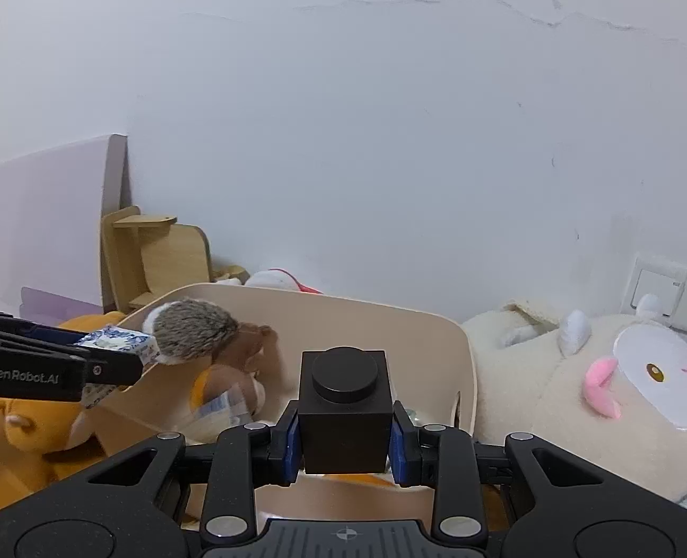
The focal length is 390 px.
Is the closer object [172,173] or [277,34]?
[277,34]

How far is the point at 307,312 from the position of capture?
39.8 cm

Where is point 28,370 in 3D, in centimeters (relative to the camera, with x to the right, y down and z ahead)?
(-12.3, 3.3, 11.2)

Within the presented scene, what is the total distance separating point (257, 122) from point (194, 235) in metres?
0.187

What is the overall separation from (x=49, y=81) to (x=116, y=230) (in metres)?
0.468

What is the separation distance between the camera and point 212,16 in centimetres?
48.4

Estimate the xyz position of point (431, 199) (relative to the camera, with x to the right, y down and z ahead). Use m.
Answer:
(0.114, -0.106, 0.497)

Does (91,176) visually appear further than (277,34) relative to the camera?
Yes

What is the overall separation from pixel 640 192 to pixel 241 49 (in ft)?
1.952

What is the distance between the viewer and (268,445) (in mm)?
92

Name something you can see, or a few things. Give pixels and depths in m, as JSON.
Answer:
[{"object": "cream cow plush", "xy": [612, 393], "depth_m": 0.216}, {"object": "lilac board", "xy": [24, 234], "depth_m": 0.664}, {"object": "round stud", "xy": [346, 373], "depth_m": 0.113}]

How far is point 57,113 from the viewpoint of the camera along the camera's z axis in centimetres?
63.1

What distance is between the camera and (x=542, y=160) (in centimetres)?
43.6

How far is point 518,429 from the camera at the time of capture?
256 mm

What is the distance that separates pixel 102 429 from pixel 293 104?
1.502 feet

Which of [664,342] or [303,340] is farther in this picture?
[303,340]

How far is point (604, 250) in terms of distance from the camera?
44.3 centimetres

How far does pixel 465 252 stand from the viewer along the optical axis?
50.6cm
